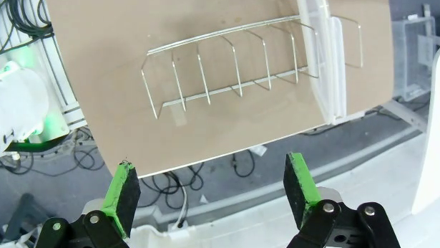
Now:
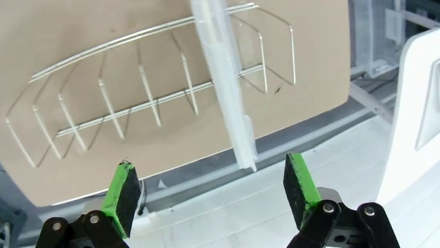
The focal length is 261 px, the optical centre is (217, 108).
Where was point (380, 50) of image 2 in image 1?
[413, 75]
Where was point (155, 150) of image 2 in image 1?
[243, 127]
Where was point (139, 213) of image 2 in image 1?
[179, 226]
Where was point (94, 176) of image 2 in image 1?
[184, 149]
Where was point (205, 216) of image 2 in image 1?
[245, 232]
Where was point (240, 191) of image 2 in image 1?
[280, 209]
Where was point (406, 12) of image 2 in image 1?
[437, 37]
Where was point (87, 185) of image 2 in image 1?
[175, 158]
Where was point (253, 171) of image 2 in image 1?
hidden
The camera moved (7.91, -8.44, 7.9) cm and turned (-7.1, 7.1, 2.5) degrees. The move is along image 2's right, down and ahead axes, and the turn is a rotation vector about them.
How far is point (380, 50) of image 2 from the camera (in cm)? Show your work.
In image 1: (413, 75)
Lens distortion: too large to triangulate
Depth ≈ 150.8 cm
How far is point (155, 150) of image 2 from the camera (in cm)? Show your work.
In image 1: (243, 127)
Lens distortion: small
Corrected for the turn = (243, 127) rotated by (7.1, -7.1, -2.5) degrees = (211, 94)
Parallax in x = 211 - 155 = 56 px
Pixels from centre = 211 - 217 = -6 px
Depth = (focal length * move right - pixels from centre * move ahead) / parallax = (261 * 7.91 - (-6) * 7.9) / 56 = (2064.51 - (-47.4)) / 56 = 2111.91 / 56 = 37.7 cm
